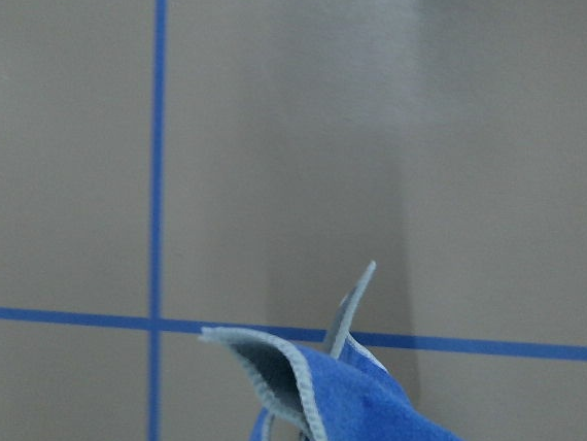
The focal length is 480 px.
What's the depth to the spot at pixel x=106, y=231 (metres)? A rough figure will do.
About 0.40 metres.
Tell me the distance from the camera to the spot at pixel x=459, y=416. (Unit: metres) A rough figure will do.
About 0.35 metres.
how far is the spot at pixel x=106, y=231 from the spot at pixel x=363, y=340 in real life
(Unit: metres) A rough figure will do.
About 0.23 metres.
The spot at pixel x=68, y=275 — depth (metres)? A rough figure will do.
About 0.40 metres.
If I'm looking through this camera, how far away is the spot at pixel x=462, y=7 (metres)? A rough figure will do.
About 0.35 metres.
Let me know the depth of the spot at pixel x=550, y=102. (Unit: metres) A rough figure will do.
About 0.34 metres.
Depth of the spot at pixel x=74, y=285 from the viewer (metres)? A rough figure will do.
About 0.40 metres.
